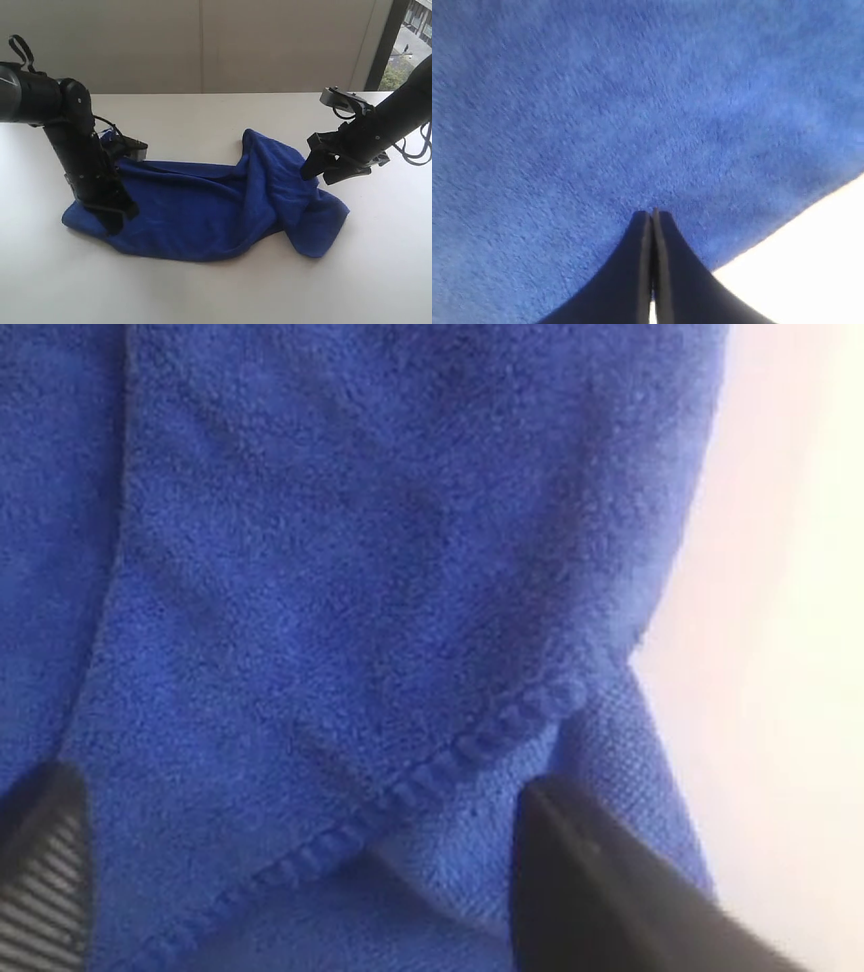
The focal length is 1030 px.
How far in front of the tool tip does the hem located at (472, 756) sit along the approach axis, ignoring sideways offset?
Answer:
3.4 centimetres
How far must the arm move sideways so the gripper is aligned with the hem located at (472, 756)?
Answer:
right by 2.7 centimetres
